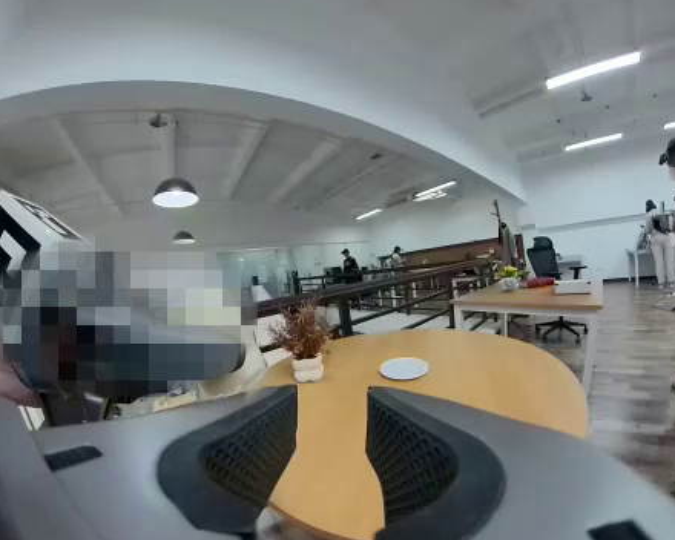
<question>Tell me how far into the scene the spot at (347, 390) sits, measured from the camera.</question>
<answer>0.61m</answer>
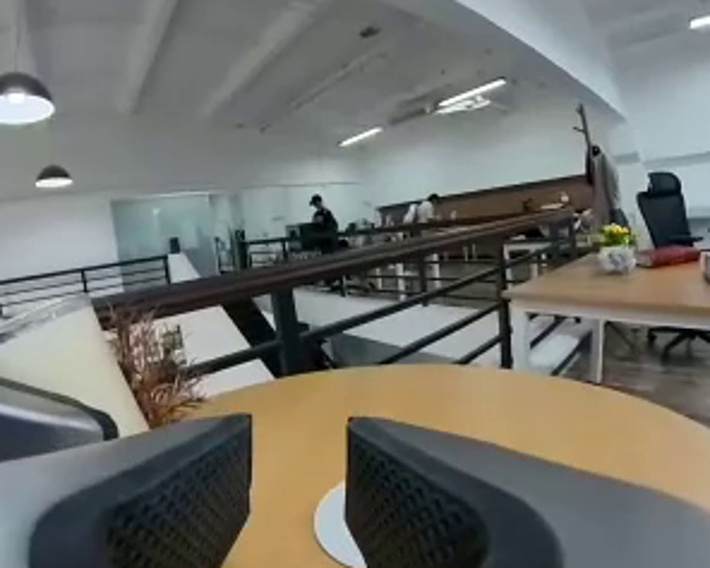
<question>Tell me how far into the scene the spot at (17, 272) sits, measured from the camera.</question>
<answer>4.00m</answer>
